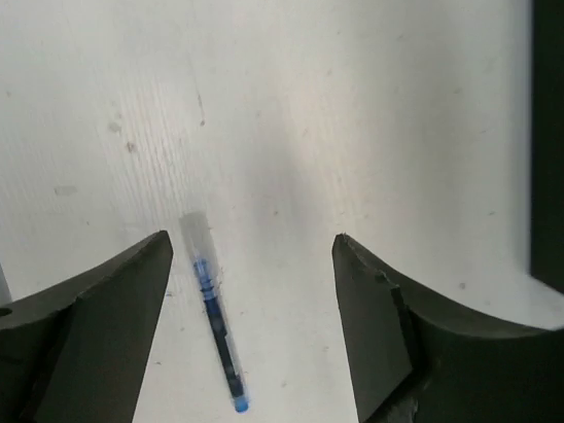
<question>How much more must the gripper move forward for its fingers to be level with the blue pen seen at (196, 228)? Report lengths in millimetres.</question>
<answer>68</answer>
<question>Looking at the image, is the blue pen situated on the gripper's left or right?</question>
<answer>left</answer>
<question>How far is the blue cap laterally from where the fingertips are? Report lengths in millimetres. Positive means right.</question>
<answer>-12</answer>
